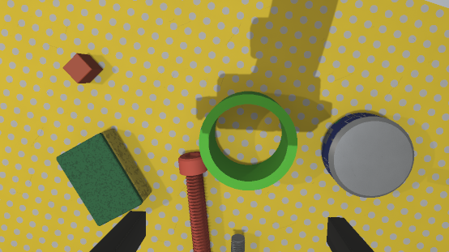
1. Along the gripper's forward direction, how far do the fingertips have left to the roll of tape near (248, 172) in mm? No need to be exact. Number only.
170
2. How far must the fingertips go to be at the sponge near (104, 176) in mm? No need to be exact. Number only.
223
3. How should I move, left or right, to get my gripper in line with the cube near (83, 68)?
left
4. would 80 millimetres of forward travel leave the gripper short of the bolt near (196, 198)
Yes.
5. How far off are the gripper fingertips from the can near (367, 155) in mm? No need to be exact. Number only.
200
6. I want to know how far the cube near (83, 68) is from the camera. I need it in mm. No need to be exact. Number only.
278
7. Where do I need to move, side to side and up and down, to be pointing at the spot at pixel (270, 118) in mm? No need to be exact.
right: 35, up: 19
